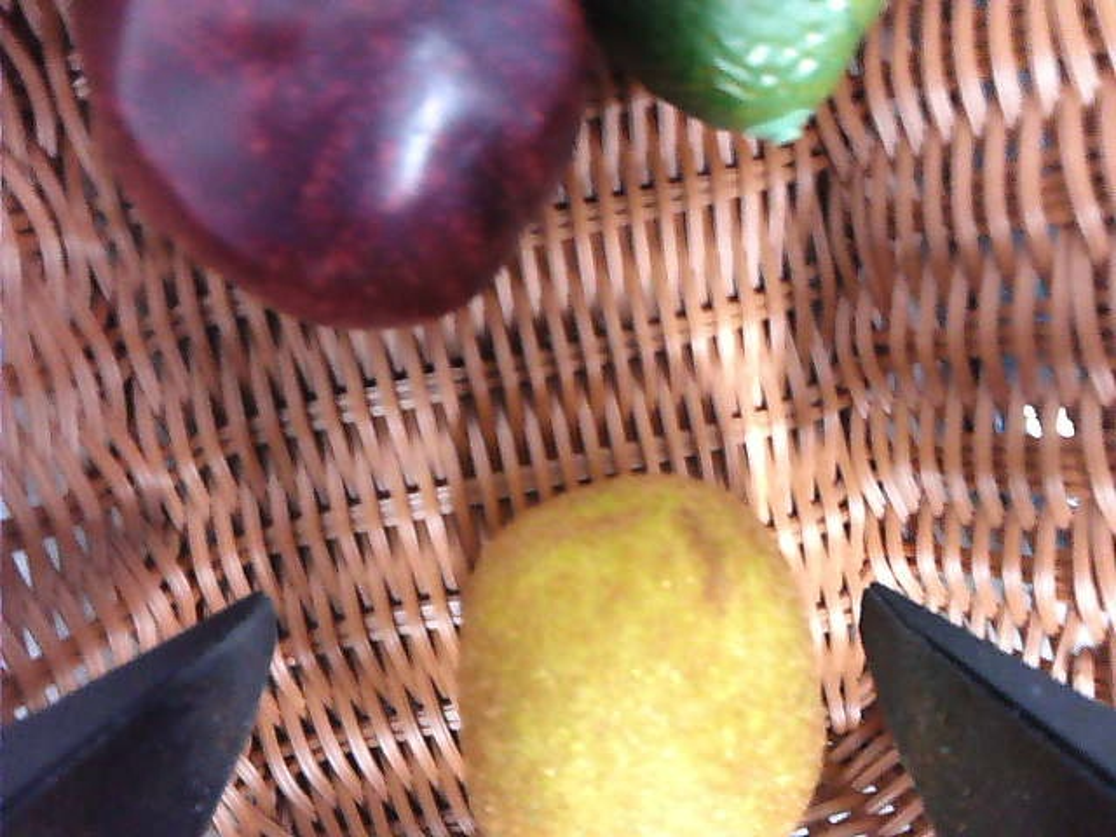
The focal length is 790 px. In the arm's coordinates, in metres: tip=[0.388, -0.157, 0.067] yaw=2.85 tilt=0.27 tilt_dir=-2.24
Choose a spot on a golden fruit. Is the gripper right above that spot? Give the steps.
Golden fruit: at (637, 672)
Where the gripper would land: (577, 609)
Gap right in the image: about 0.007 m
Gap up in the image: about -0.003 m
Image right, in the arm's axes = (cos(yaw), sin(yaw)) = (cos(2.85), sin(2.85)) = (-0.958, 0.287)
Image up, in the arm's axes = (-sin(yaw), cos(yaw)) = (-0.287, -0.958)
Move = gap right * image right + gap up * image up = 0.007 * (-0.958, 0.287) + (-0.003) * (-0.287, -0.958) = (-0.006, 0.005) m
Goal = tip + move = (0.388, -0.157) + (-0.006, 0.005) = (0.382, -0.152) m
Length of the move = sqrt((-0.006)^2 + 0.005^2) = 0.008 m
Lined up (within 0.02 m)? 0.008 < 0.02, so yes
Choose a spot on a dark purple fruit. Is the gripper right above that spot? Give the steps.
Dark purple fruit: at (332, 140)
Where the gripper would land: (577, 609)
Gap right in the image: about -0.028 m
Gap up in the image: about 0.064 m
Image right, in the arm's axes = (cos(yaw), sin(yaw)) = (cos(2.85), sin(2.85)) = (-0.958, 0.287)
Image up, in the arm's axes = (-sin(yaw), cos(yaw)) = (-0.287, -0.958)
Move = gap right * image right + gap up * image up = -0.028 * (-0.958, 0.287) + 0.064 * (-0.287, -0.958) = (0.008, -0.069) m
Goal = tip + move = (0.388, -0.157) + (0.008, -0.069) = (0.396, -0.226) m
Length of the move = sqrt(0.008^2 + (-0.069)^2) = 0.069 m
Lined up (within 0.02 m)? 0.069 >= 0.02, so no
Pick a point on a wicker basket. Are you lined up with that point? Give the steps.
Wicker basket: at (698, 349)
Where the gripper would land: (577, 609)
Gap right in the image: about 0.027 m
Gap up in the image: about 0.039 m
Image right, in the arm's axes = (cos(yaw), sin(yaw)) = (cos(2.85), sin(2.85)) = (-0.958, 0.287)
Image up, in the arm's axes = (-sin(yaw), cos(yaw)) = (-0.287, -0.958)
Move = gap right * image right + gap up * image up = 0.027 * (-0.958, 0.287) + 0.039 * (-0.287, -0.958) = (-0.037, -0.030) m
Goal = tip + move = (0.388, -0.157) + (-0.037, -0.030) = (0.351, -0.187) m
Length of the move = sqrt((-0.037)^2 + (-0.030)^2) = 0.048 m
Lined up (within 0.02 m)? 0.048 >= 0.02, so no
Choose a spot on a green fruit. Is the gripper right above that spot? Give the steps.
Green fruit: at (741, 53)
Where the gripper would land: (577, 609)
Gap right in the image: about 0.021 m
Gap up in the image: about 0.079 m
Image right, in the arm's axes = (cos(yaw), sin(yaw)) = (cos(2.85), sin(2.85)) = (-0.958, 0.287)
Image up, in the arm's axes = (-sin(yaw), cos(yaw)) = (-0.287, -0.958)
Move = gap right * image right + gap up * image up = 0.021 * (-0.958, 0.287) + 0.079 * (-0.287, -0.958) = (-0.043, -0.070) m
Goal = tip + move = (0.388, -0.157) + (-0.043, -0.070) = (0.345, -0.227) m
Length of the move = sqrt((-0.043)^2 + (-0.070)^2) = 0.082 m
Lined up (within 0.02 m)? 0.082 >= 0.02, so no
